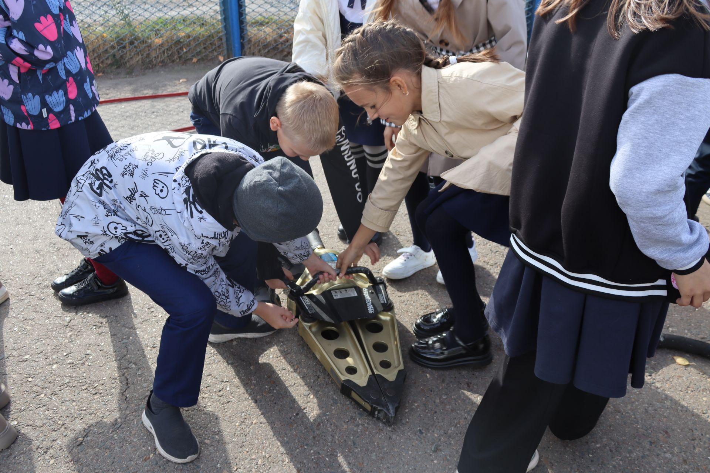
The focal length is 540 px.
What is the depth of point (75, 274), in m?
2.887
